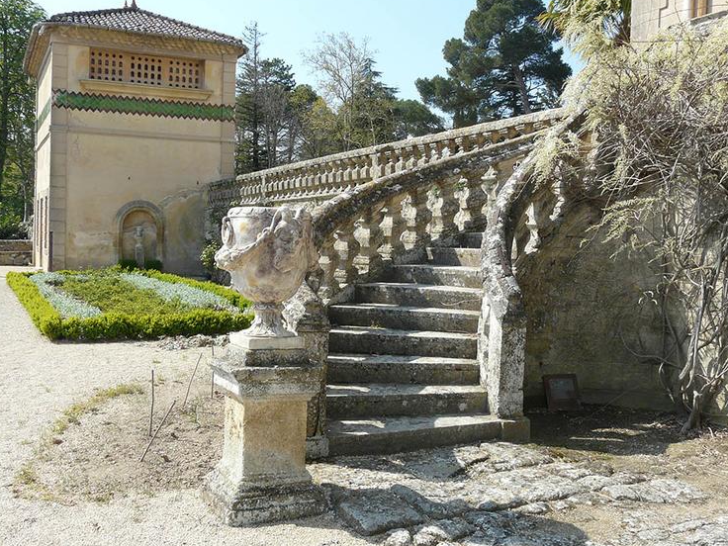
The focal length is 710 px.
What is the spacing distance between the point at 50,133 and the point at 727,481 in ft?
58.6

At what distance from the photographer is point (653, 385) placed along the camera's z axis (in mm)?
7445

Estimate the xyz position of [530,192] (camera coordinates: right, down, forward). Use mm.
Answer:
(1607, -778, 6906)

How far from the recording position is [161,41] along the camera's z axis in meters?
19.2

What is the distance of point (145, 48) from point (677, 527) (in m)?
18.5

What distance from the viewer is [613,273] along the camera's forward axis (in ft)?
24.1

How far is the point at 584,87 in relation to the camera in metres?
6.75

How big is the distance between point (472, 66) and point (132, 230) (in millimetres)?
19034

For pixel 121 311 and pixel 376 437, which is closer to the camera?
pixel 376 437

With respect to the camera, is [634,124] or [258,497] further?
[634,124]

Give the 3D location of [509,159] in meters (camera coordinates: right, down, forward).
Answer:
(1.66, -1.29, 8.14)

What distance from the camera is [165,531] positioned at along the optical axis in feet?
13.0

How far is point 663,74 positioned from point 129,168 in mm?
15984

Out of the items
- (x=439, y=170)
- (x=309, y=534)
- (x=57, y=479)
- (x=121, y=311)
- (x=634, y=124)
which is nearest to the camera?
(x=309, y=534)

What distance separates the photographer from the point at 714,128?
585cm

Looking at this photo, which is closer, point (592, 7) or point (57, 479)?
point (57, 479)

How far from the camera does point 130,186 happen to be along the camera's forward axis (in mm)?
19360

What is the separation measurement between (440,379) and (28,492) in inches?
132

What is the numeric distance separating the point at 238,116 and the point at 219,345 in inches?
1109

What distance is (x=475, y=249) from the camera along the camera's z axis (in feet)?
25.3

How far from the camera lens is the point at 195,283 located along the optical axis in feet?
50.5

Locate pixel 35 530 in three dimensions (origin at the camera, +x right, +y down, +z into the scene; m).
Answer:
(-1.81, 1.42, 3.92)

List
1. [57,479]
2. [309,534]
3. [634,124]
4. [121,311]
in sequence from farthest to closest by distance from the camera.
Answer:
[121,311]
[634,124]
[57,479]
[309,534]
